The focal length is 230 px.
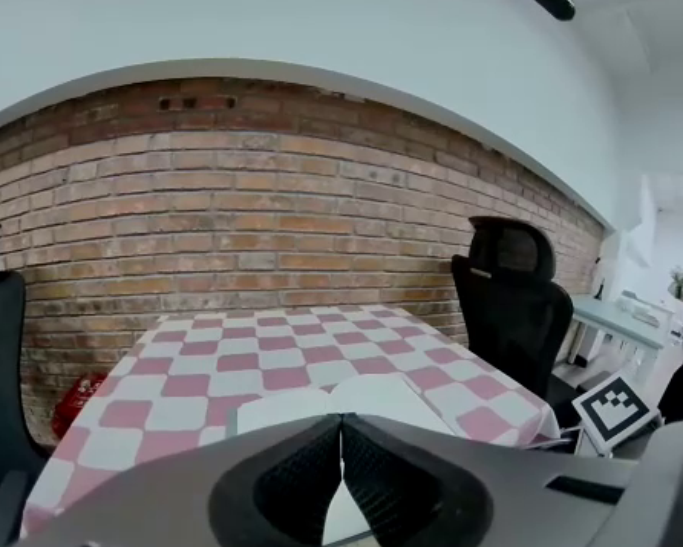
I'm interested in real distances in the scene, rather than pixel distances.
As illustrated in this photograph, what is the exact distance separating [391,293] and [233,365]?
601mm

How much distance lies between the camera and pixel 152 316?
0.585 metres

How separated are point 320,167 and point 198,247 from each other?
42.8cm

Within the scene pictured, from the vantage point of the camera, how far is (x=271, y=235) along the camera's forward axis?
669 millimetres

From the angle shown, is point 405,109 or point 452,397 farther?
point 405,109

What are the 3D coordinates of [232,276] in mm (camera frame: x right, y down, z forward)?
(-326, 5, 650)

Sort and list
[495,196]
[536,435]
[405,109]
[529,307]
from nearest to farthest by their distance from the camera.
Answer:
[536,435] → [529,307] → [405,109] → [495,196]

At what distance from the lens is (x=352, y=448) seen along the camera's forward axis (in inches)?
3.32

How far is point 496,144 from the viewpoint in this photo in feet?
2.538

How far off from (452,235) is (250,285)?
778mm

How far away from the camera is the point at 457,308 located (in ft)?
3.199

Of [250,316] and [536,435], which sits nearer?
[536,435]

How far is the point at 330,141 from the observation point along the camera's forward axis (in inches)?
26.31

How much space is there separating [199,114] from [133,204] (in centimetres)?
31.3

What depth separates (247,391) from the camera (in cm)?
33.5

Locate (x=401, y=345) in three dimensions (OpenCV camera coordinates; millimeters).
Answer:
(149, 174, 535)

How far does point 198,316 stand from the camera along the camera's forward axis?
60.7cm

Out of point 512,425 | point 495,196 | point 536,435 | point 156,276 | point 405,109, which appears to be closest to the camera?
point 512,425

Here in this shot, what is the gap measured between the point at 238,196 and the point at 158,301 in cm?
39.4

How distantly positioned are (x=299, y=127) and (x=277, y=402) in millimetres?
704

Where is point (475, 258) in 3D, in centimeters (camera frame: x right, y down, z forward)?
(40.2, -5.3, 64.4)

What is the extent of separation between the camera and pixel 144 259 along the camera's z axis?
555 mm

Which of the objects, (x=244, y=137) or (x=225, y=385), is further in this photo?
(x=244, y=137)
